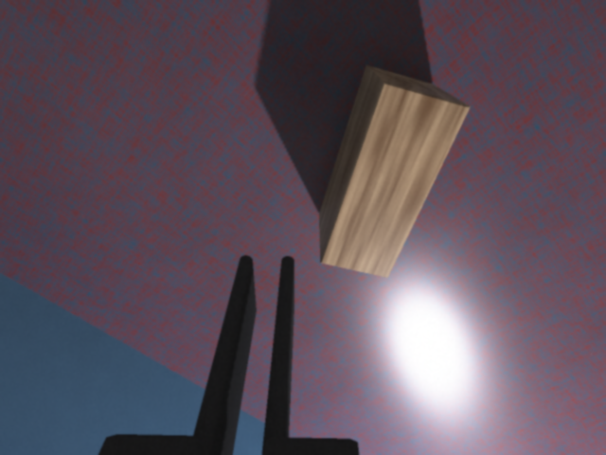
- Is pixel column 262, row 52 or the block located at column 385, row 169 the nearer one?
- The block located at column 385, row 169
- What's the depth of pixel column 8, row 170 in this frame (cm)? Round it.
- 25cm
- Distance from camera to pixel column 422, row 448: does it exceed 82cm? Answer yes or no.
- No
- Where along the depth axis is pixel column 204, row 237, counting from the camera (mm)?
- 277mm
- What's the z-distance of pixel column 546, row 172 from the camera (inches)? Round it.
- 10in
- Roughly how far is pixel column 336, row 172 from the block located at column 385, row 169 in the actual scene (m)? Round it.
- 0.05m
